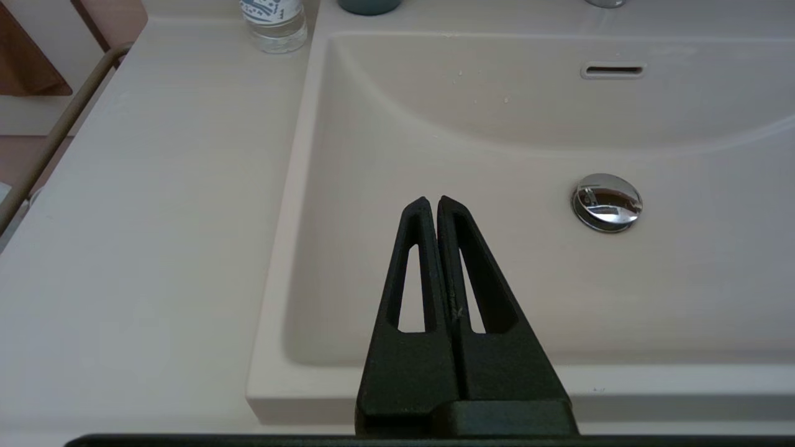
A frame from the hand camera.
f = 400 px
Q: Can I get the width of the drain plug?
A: 69 mm
